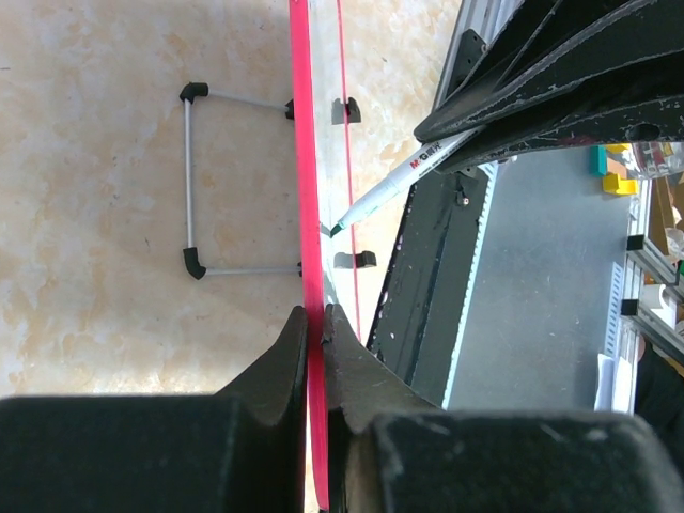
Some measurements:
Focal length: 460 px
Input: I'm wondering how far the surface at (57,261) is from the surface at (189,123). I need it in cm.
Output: 14.6 centimeters.
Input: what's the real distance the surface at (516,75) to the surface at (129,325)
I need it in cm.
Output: 28.8 centimeters.
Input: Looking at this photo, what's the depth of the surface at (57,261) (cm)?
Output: 29.8 centimeters.
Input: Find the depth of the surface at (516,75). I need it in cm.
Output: 17.7 centimeters.
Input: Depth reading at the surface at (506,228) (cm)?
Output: 62.3 centimeters.
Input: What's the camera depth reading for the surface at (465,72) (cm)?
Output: 59.6 centimeters.
